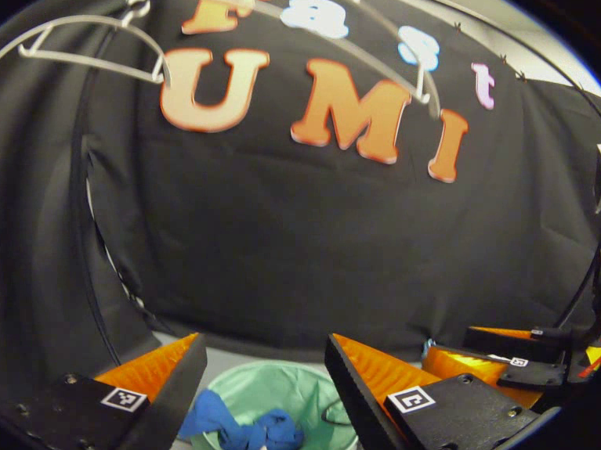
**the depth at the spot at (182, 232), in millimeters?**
about 624 mm

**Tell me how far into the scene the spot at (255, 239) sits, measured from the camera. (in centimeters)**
about 63.8 cm

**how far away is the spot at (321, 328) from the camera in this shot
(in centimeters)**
about 75.1 cm

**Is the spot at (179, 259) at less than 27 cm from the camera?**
no

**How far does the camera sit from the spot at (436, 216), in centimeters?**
about 65.9 cm

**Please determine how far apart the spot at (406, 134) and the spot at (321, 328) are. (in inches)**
about 27.7 in

